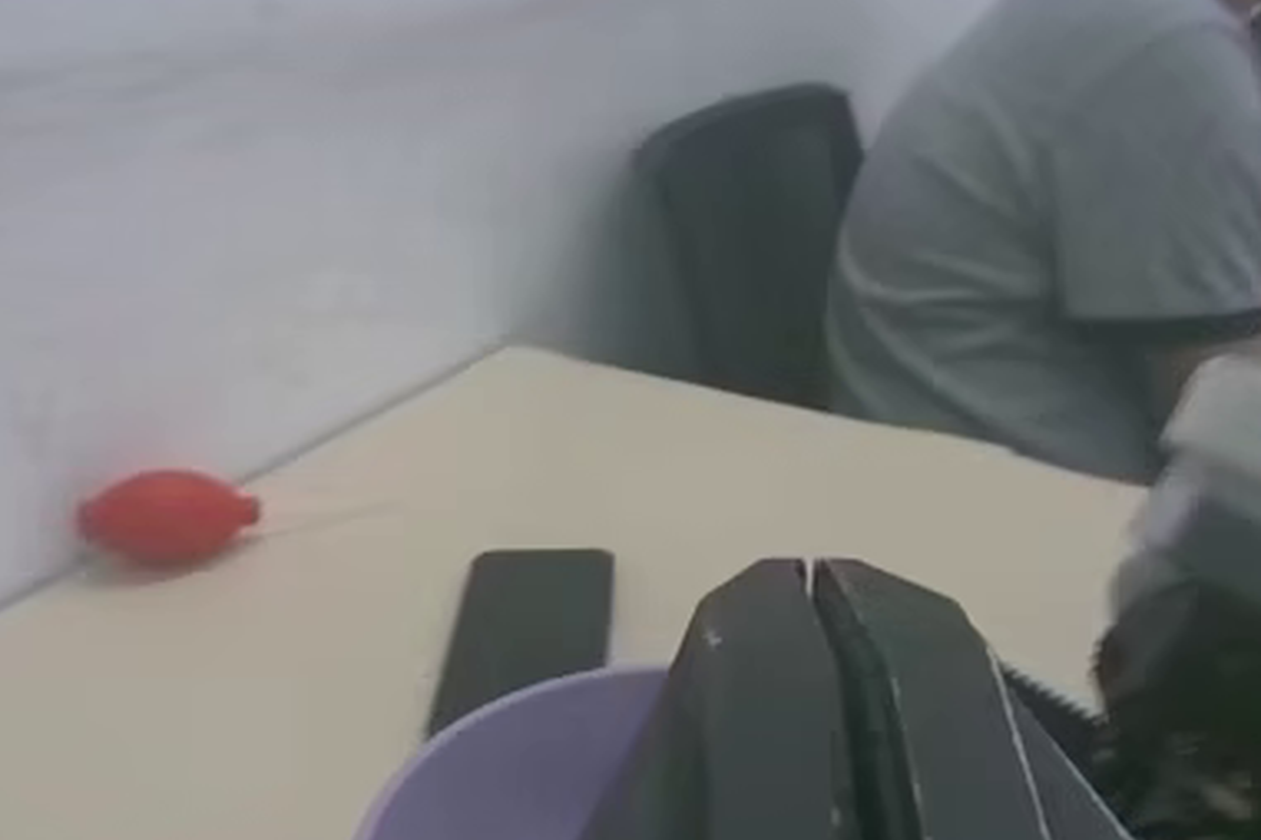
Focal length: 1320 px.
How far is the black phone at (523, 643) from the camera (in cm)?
58.9
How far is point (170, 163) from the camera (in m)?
0.636
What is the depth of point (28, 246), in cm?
58.4
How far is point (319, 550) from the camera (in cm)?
66.8
